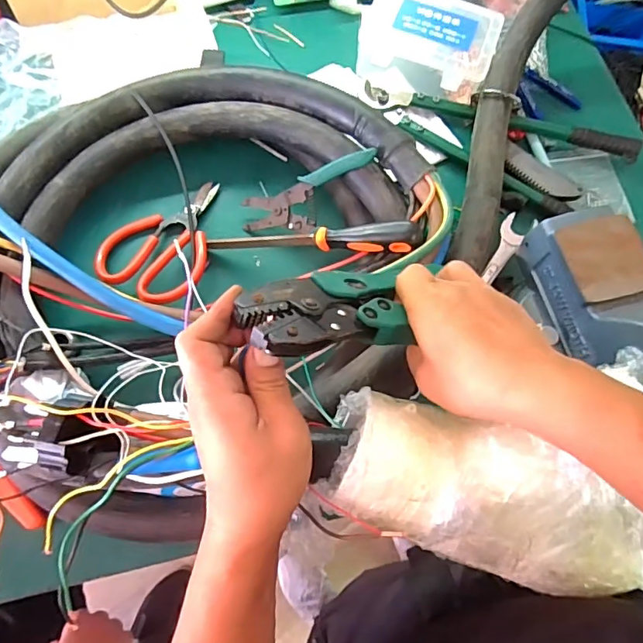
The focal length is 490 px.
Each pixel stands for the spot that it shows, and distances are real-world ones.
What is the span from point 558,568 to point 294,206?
1.382ft

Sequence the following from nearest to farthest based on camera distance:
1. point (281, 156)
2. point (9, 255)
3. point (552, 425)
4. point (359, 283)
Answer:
point (552, 425), point (359, 283), point (9, 255), point (281, 156)

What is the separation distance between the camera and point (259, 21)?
0.722 metres

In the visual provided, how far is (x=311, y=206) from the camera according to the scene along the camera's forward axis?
0.559 m

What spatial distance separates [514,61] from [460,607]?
59.3 cm

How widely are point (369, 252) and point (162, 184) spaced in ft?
0.903

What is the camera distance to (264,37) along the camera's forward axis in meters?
0.705

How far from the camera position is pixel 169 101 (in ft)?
1.920

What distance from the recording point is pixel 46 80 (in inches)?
24.54

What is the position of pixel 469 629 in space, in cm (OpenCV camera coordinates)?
(9.4, 19.4, 31.1)

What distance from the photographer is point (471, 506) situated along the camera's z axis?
0.990ft

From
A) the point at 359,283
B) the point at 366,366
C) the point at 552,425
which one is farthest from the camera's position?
the point at 366,366

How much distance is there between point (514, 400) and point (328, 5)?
68.8 cm

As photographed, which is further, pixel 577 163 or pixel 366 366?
pixel 577 163

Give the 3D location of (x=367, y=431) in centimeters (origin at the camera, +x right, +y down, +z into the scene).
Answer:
(2.8, 6.7, 30.3)

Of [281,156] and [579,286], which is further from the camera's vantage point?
[281,156]

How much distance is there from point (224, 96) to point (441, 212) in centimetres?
29.5

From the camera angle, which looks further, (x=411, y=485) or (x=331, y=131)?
(x=331, y=131)

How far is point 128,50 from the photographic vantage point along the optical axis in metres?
0.642

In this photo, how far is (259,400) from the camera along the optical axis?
0.908ft

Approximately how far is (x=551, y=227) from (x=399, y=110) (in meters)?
0.287

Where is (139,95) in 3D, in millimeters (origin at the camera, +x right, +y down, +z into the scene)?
(-210, -260, 568)

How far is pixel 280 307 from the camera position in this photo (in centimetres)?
29.4
